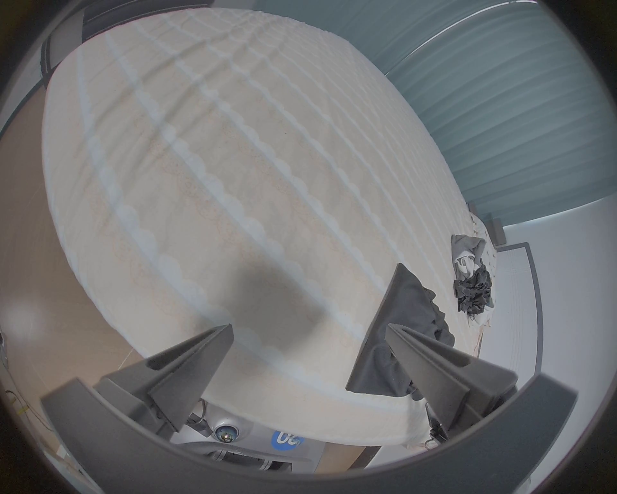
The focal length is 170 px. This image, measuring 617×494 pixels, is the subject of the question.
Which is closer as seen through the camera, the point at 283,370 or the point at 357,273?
the point at 283,370

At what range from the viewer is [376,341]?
18.9 cm

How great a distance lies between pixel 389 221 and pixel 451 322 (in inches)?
16.77

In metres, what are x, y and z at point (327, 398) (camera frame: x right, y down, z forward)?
(0.023, 0.177, 0.152)

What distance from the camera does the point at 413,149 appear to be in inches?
17.86

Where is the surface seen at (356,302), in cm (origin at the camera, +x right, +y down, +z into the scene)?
(6.1, 6.9, 19.9)

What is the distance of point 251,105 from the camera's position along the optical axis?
173mm

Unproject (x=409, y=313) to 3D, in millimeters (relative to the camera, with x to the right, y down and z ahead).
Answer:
(160, 103, 227)

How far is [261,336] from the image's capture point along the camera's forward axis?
134 millimetres

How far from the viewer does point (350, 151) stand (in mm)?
253

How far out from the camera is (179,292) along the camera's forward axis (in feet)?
0.355

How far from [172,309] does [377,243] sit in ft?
0.849

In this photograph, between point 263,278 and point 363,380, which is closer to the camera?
point 263,278

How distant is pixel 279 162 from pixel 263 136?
0.040 metres

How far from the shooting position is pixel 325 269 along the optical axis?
0.604 feet

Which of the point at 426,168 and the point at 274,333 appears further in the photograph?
the point at 426,168

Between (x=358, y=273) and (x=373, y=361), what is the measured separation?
0.119 meters

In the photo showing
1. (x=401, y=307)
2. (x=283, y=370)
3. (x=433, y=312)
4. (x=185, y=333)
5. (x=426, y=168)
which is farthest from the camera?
(x=426, y=168)

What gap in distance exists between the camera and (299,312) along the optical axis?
0.158 m

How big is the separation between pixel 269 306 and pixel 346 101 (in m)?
0.431

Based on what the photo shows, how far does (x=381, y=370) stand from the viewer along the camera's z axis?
18.9 centimetres

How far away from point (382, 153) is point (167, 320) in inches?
17.24

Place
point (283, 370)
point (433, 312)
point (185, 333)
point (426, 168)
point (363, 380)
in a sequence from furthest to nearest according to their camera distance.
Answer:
point (426, 168)
point (433, 312)
point (363, 380)
point (283, 370)
point (185, 333)
